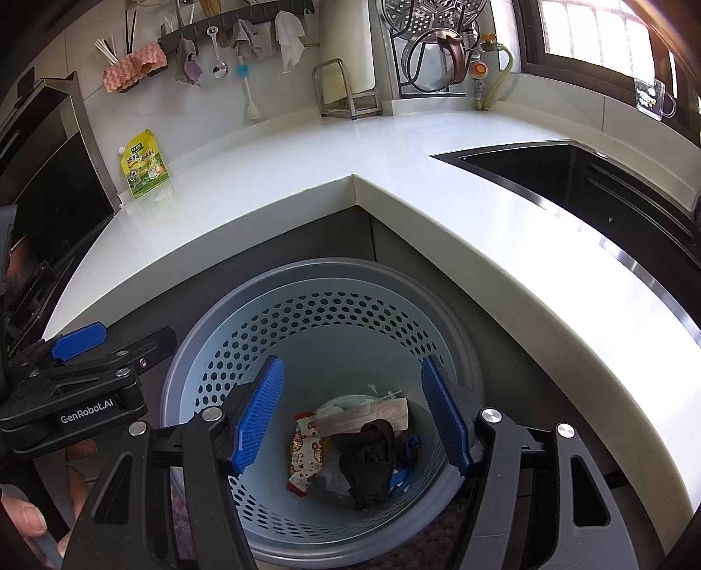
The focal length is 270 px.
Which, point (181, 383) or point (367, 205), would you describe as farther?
point (367, 205)

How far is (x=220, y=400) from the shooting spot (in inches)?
10.19

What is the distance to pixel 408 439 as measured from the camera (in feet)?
1.01

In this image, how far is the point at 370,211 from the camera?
0.855ft

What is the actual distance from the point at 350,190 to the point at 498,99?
65.6cm

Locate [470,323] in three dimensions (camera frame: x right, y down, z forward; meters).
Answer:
(0.094, 0.019, 0.197)

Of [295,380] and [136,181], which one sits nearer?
[295,380]

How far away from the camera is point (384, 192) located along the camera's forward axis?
0.22m

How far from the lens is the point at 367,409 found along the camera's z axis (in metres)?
0.35

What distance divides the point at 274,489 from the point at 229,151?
0.74 meters

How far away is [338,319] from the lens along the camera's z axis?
1.042ft

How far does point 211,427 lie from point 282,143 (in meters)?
0.55

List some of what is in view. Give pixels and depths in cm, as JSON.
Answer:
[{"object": "white table", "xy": [306, 145], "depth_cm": 40.1}]

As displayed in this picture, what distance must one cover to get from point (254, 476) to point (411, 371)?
0.22 m

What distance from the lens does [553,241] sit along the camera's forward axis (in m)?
0.14

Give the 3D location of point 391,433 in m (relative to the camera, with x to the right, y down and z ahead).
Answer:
(0.050, 0.168, 0.306)

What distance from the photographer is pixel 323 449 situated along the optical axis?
0.33 m

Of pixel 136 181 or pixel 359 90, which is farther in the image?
pixel 136 181
